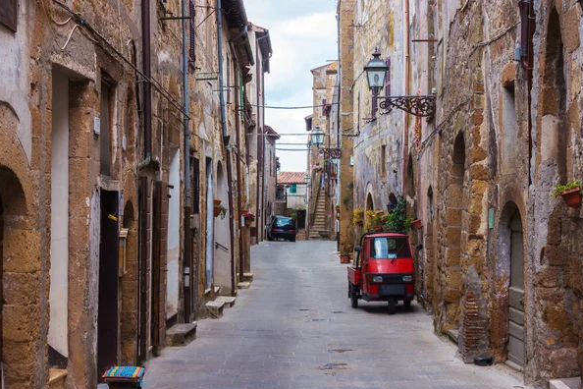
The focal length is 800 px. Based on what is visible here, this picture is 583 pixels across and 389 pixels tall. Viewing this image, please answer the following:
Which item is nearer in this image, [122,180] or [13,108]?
[13,108]

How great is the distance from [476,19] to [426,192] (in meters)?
6.16

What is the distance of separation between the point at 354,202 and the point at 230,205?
1422 cm

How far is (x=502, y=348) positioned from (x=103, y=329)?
4972mm

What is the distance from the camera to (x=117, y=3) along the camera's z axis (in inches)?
351

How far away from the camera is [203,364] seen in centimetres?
1048

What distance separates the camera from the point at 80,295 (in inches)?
299

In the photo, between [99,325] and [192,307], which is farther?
[192,307]

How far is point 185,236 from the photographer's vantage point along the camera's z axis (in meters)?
13.8

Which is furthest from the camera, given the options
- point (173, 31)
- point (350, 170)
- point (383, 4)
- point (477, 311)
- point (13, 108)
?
point (350, 170)

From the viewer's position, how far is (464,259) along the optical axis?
36.9 ft

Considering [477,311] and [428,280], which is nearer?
[477,311]

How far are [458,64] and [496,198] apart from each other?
112 inches

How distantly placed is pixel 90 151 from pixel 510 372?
5545 mm

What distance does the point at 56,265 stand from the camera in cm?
754

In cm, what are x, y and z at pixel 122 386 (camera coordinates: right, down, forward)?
(-129, 146, 608)

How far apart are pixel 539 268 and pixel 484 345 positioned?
2719 millimetres

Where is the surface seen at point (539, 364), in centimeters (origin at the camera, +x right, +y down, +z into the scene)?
(252, 173, 811)

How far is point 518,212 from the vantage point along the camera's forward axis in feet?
32.1

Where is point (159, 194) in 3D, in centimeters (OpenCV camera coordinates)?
(-192, -1, 1159)

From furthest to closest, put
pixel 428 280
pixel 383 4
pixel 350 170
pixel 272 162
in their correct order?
pixel 272 162, pixel 350 170, pixel 383 4, pixel 428 280

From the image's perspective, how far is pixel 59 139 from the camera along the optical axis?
299 inches

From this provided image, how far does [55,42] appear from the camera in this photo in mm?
6541
